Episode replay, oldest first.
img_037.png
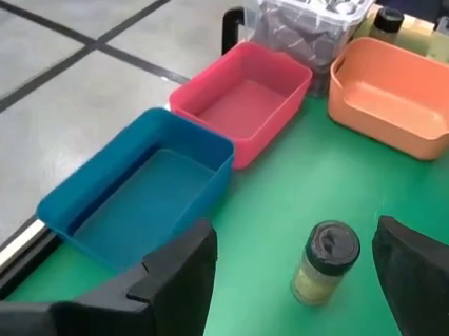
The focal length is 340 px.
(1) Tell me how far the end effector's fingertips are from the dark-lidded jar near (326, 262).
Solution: 18.6 centimetres
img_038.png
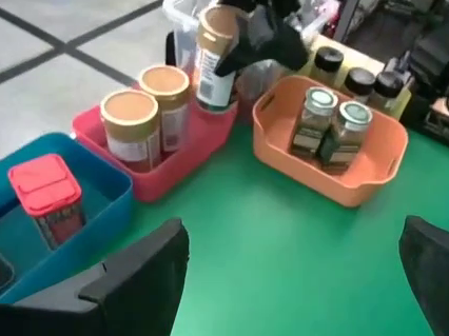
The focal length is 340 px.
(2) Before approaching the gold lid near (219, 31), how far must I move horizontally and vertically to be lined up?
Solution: left 5.5 centimetres, up 7.6 centimetres
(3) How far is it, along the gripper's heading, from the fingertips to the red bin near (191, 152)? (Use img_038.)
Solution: 32.6 centimetres
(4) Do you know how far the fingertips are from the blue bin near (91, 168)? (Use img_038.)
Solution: 36.6 centimetres
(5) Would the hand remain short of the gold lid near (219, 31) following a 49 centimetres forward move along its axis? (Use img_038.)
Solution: no
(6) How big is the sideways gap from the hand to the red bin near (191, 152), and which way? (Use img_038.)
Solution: left 10.3 centimetres
